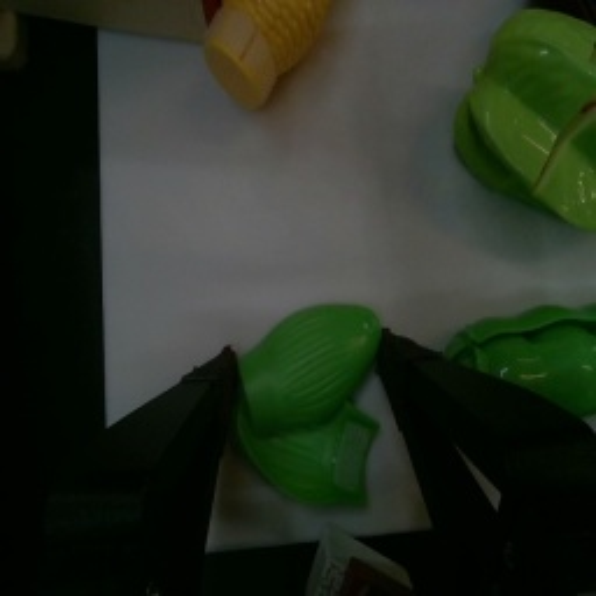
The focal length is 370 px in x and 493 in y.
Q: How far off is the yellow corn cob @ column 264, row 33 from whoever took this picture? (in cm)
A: Around 12.9 centimeters.
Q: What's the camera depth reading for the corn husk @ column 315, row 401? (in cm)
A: Around 13.1 centimeters.
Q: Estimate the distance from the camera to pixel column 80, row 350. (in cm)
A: Around 15.4 centimeters.
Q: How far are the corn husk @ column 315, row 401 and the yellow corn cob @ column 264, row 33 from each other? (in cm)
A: Around 10.0 centimeters.
